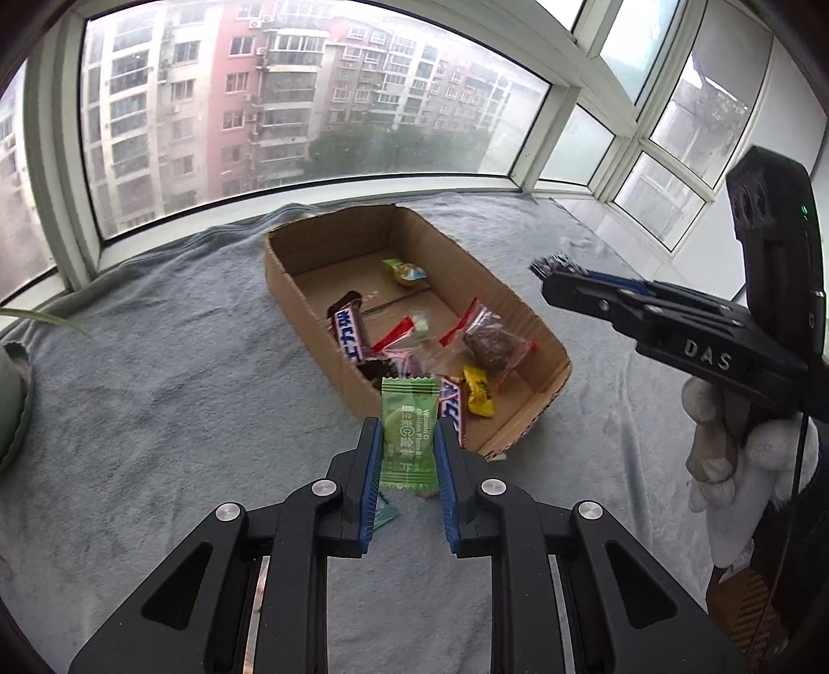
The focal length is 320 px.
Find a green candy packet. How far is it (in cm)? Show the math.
Location: (410, 401)
Edge pixels: (409, 488), (410, 378)
Size in the image = sqrt((410 - 409)^2 + (488 - 378)^2) = 110 px
Actual size: about 4.3 cm
Distance from the camera = focal length * actual size / size in the image = 320 * 4.3 / 110 = 12.5 cm
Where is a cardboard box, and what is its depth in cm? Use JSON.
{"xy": [326, 256], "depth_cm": 32.4}
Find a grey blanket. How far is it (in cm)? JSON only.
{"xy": [159, 420], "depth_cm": 18.4}
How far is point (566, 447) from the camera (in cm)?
27.2
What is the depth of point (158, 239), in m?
0.274
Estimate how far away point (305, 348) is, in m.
0.265
